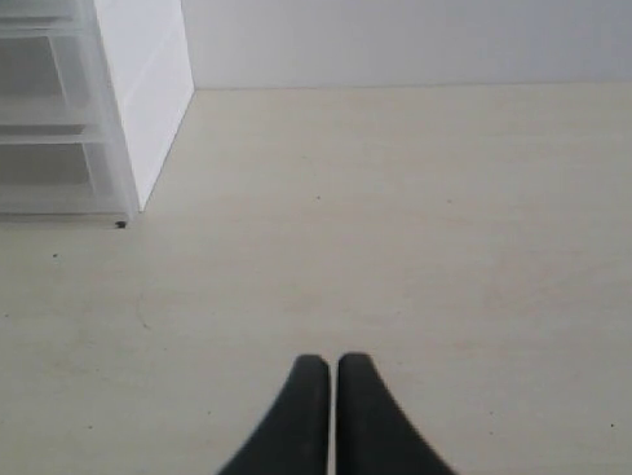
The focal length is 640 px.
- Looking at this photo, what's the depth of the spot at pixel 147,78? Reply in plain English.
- Roughly 20.0 inches.
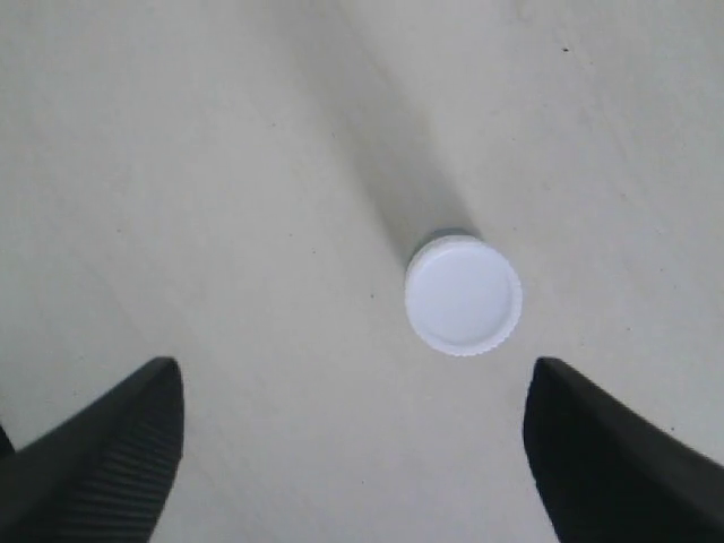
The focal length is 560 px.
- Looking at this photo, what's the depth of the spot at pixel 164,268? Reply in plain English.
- Roughly 10.3 inches.
